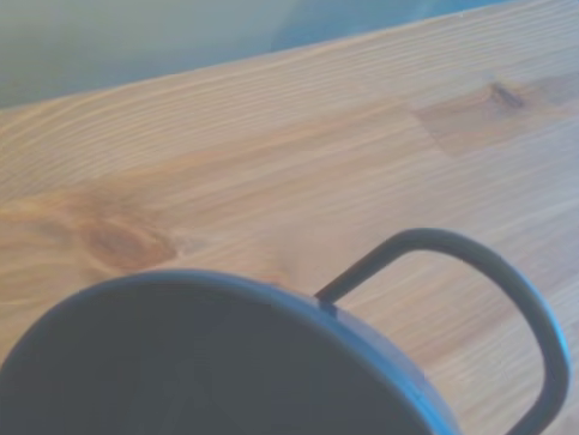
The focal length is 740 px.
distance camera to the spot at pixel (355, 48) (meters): 0.393
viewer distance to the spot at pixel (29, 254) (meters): 0.269
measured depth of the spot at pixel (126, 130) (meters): 0.316
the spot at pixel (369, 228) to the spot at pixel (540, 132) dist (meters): 0.132
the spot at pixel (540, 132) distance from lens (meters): 0.399
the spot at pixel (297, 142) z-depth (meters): 0.342
